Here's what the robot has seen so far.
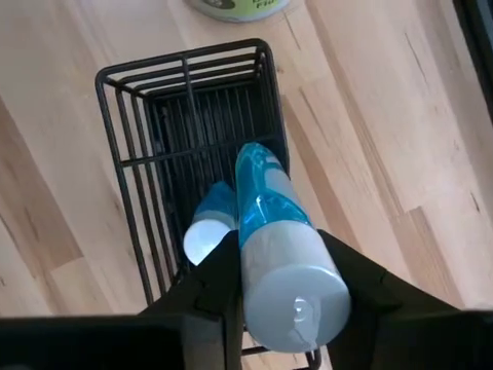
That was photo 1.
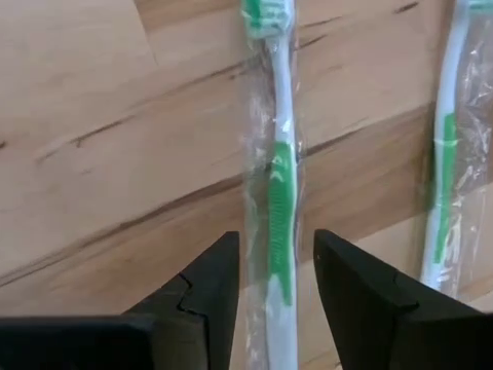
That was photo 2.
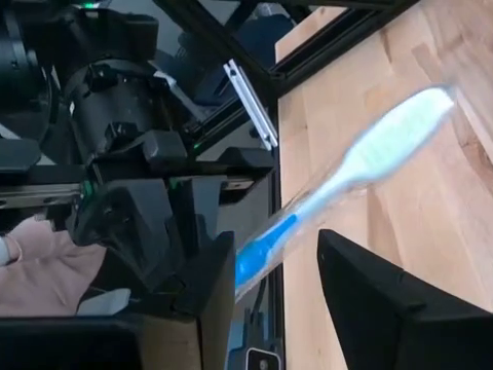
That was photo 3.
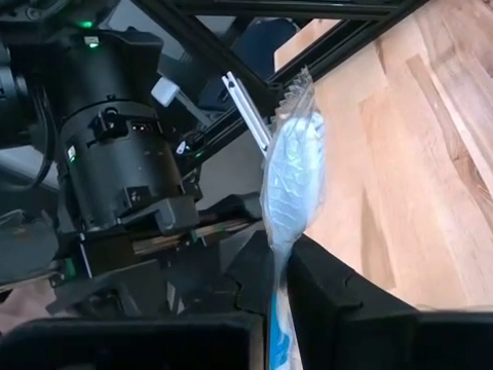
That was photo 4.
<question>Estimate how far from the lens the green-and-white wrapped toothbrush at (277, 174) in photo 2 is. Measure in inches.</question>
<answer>around 4.7 inches</answer>
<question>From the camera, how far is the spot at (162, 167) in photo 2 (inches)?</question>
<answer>around 4.6 inches</answer>
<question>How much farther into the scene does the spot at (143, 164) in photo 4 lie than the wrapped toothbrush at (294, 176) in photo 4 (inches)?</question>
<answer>around 3.1 inches</answer>
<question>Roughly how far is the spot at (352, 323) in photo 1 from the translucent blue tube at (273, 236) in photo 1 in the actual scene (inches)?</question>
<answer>around 1.0 inches</answer>
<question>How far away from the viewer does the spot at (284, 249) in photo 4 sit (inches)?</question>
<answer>around 3.6 inches</answer>
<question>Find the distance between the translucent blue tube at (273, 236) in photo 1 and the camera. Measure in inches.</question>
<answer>around 3.1 inches</answer>
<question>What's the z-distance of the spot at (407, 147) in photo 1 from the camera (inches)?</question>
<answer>around 9.2 inches</answer>
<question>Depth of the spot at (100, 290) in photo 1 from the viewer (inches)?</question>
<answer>around 9.8 inches</answer>
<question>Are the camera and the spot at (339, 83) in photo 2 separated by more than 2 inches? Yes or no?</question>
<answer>yes</answer>
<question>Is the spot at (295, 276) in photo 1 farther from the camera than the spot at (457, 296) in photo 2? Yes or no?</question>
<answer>no</answer>
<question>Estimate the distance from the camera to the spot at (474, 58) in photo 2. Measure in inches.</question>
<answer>around 5.1 inches</answer>
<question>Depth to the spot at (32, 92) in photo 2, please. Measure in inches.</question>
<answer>around 4.2 inches</answer>
